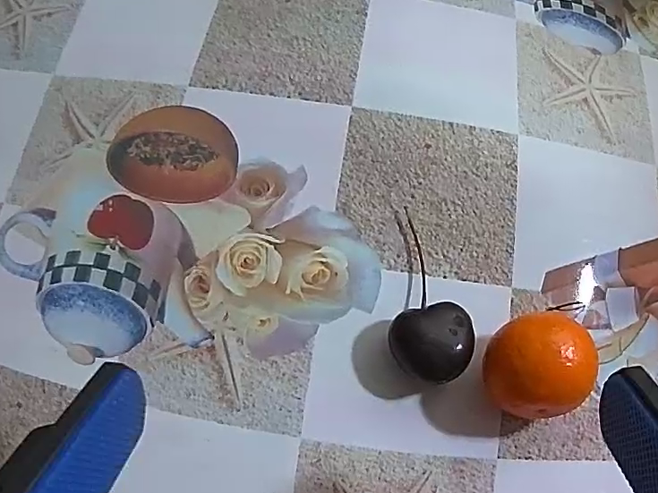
Someone meant to say 'the left one' of the dark cherry located at (430, 341) and the orange located at (539, 365), as the camera sees them, but said 'the right one' by mistake. Which did they intend, the dark cherry located at (430, 341) or the orange located at (539, 365)?
the dark cherry

Which side, left or right, should the arm veer to avoid clipping the dark cherry located at (430, 341)?
left

